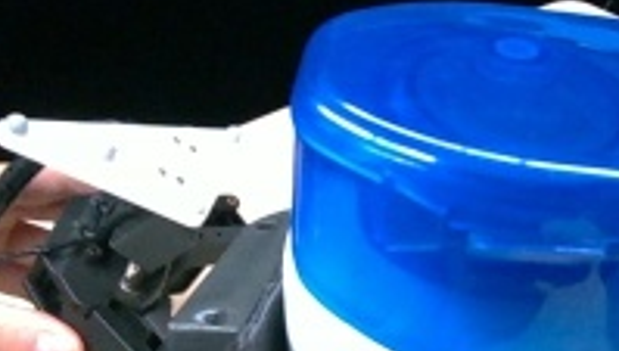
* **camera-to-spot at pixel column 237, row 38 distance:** 0.977 metres
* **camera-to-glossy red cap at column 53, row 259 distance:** Glossy red cap not found
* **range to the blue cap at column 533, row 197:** 0.057 metres
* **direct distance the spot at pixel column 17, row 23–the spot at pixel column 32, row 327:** 0.648 metres
